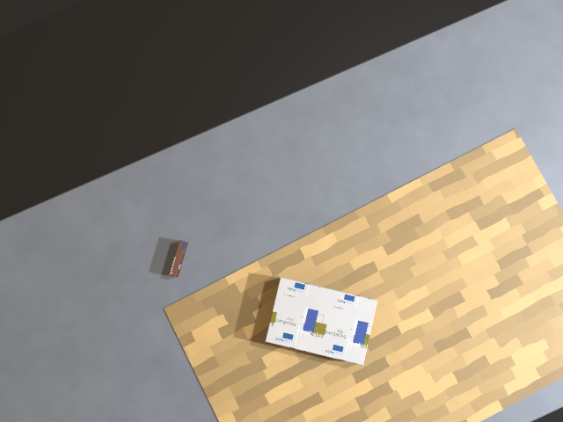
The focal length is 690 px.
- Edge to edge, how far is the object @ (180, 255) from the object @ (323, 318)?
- 13.9 centimeters
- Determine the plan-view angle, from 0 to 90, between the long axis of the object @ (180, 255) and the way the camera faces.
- 16°
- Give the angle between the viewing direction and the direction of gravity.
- 7°
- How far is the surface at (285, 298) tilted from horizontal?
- 0°
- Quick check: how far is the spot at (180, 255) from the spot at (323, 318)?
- 21.4 centimeters
